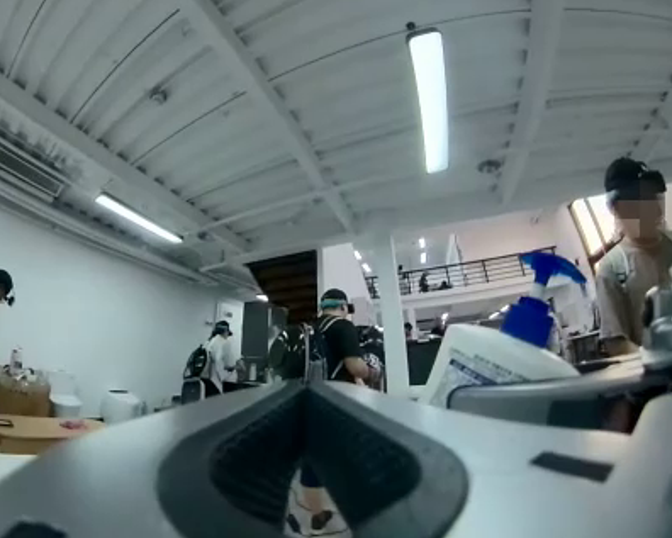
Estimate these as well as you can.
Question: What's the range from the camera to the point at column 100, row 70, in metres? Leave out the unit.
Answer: 1.063

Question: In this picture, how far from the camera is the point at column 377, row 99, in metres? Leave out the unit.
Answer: 1.703

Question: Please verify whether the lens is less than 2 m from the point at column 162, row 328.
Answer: no

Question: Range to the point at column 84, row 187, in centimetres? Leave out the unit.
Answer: 204.5

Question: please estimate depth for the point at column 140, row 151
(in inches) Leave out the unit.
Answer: 73.4

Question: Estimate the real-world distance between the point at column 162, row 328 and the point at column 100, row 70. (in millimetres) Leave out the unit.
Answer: 3742

